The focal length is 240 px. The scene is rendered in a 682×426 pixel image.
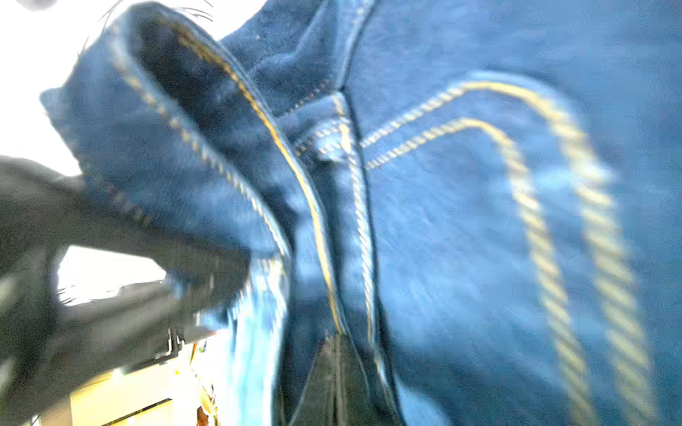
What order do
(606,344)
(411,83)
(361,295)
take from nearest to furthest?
(606,344)
(411,83)
(361,295)

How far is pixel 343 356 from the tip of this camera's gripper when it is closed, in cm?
2.1

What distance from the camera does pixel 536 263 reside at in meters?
0.05

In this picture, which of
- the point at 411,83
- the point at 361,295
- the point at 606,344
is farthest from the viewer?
the point at 361,295

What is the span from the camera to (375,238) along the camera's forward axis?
0.282ft

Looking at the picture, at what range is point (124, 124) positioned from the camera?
2.47 inches

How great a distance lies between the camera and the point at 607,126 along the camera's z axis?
3.9 cm

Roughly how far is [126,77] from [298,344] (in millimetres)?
94

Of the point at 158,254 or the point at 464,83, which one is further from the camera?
the point at 158,254

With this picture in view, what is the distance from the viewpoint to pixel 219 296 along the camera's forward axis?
4.01 inches

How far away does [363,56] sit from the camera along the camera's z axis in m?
0.08

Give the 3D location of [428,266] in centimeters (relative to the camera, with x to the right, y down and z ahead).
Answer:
(2.7, 1.5, 6.9)

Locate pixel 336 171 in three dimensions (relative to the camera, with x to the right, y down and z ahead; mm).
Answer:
(1, -14, 90)

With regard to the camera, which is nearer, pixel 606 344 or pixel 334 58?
pixel 606 344

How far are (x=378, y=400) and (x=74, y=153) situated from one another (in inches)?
3.89

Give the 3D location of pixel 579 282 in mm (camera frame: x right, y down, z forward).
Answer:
(46, 12, 44)

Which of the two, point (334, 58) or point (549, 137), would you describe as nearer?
point (549, 137)

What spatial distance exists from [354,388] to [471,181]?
0.197 ft

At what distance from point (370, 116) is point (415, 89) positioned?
0.67 inches

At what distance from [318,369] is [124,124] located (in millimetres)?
84

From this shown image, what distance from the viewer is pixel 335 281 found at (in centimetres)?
9.3

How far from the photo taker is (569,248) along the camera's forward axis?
1.75 inches

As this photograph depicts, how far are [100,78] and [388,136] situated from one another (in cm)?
7.5

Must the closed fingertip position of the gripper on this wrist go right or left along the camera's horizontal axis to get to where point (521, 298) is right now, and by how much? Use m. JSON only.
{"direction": "right", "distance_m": 0.040}

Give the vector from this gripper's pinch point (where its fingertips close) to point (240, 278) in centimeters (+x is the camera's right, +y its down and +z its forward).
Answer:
(-4.2, -2.4, 0.9)

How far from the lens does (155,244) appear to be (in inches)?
3.17
